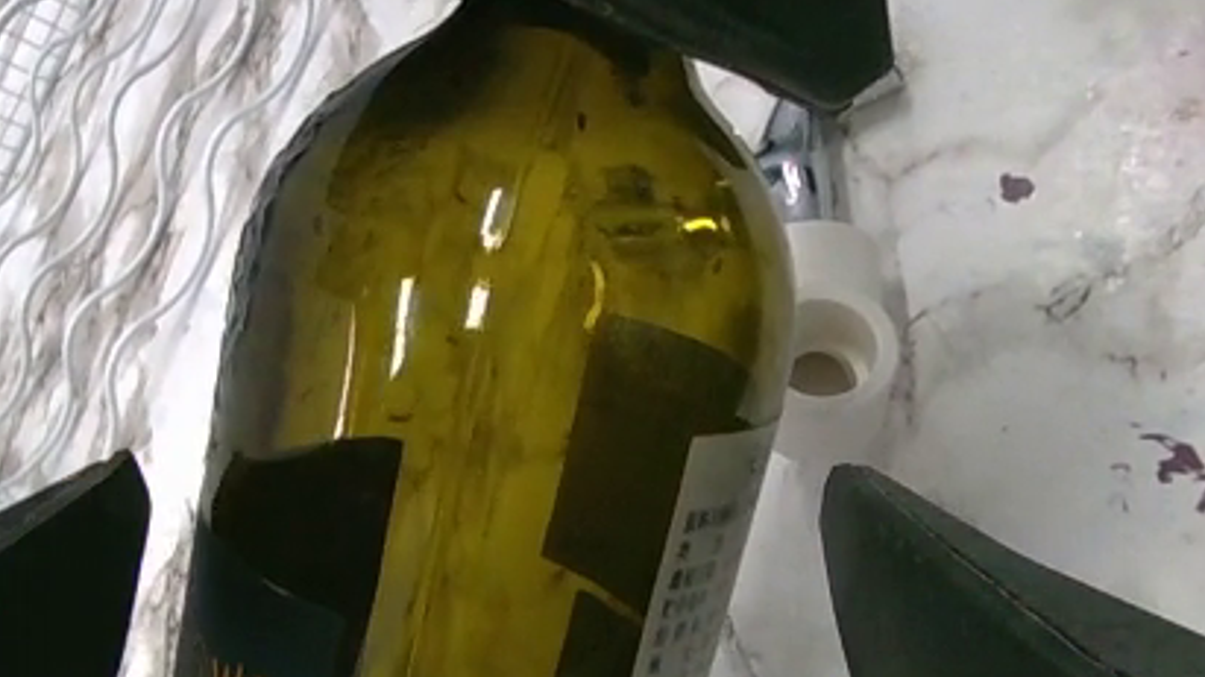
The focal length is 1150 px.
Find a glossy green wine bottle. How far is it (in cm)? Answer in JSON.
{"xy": [502, 376], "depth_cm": 12.1}
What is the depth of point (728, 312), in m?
0.128
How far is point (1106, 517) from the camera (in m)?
0.262
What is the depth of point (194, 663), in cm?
13.8
